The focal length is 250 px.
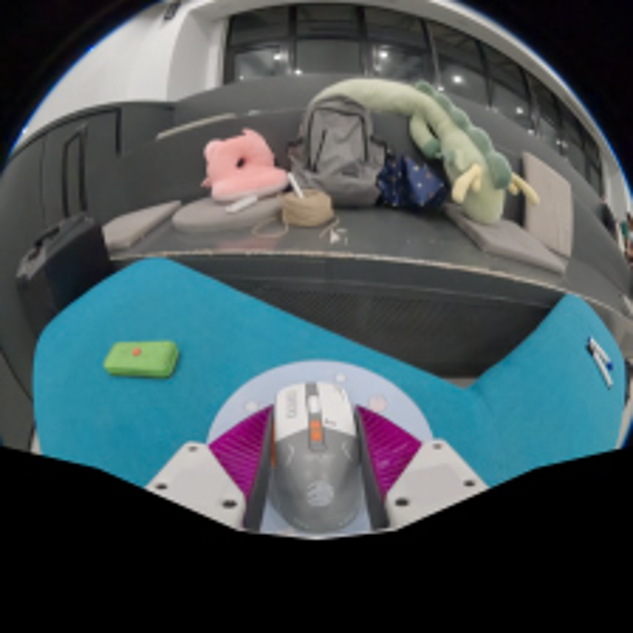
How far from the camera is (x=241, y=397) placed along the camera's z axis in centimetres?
22.7

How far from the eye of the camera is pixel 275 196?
0.781 meters

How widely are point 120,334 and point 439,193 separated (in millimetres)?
962

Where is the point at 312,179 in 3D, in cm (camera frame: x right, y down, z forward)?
(-1.5, -43.8, 71.1)

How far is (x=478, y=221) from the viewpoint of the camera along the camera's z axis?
67.6 cm

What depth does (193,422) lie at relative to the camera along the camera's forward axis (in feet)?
0.659

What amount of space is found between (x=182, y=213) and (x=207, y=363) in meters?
0.717

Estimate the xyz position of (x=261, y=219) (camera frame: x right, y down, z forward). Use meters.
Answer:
(-0.161, -0.280, 0.667)

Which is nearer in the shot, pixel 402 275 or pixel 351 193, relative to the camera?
pixel 402 275

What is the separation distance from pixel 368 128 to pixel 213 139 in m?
0.656

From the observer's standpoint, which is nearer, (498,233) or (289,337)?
(289,337)

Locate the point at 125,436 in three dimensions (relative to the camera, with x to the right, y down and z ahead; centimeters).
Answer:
(-19.8, 12.5, 17.0)

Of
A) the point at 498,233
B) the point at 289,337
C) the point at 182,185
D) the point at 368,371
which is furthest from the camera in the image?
the point at 182,185

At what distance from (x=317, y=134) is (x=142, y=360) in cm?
82.2

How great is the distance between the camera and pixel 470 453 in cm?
17.1

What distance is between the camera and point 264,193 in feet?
2.501

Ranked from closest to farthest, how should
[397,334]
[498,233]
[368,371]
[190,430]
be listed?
[190,430], [368,371], [397,334], [498,233]

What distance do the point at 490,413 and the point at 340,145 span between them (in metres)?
0.853

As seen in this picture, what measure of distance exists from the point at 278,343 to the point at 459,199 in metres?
0.629

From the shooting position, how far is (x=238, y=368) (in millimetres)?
260

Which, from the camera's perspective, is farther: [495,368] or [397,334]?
[397,334]

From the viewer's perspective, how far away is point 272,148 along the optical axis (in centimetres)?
82.7

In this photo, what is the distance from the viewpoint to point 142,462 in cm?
15.4
